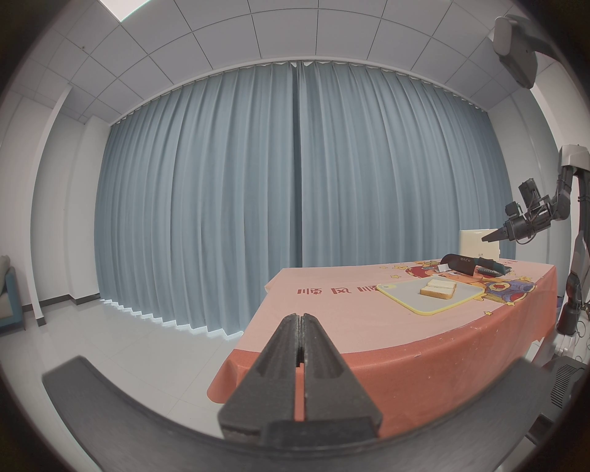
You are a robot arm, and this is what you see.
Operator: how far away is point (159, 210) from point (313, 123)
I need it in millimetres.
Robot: The distance is about 1667 mm.
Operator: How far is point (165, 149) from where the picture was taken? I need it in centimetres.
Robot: Approximately 126.8 cm.
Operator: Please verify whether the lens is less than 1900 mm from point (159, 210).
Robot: yes
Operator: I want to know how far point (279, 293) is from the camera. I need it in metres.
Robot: Point (279, 293) sits about 0.411 m away.
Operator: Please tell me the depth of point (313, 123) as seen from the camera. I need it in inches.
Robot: Somewhere near 47.8 in.
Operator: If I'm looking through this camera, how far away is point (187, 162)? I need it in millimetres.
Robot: About 1251 mm from the camera.
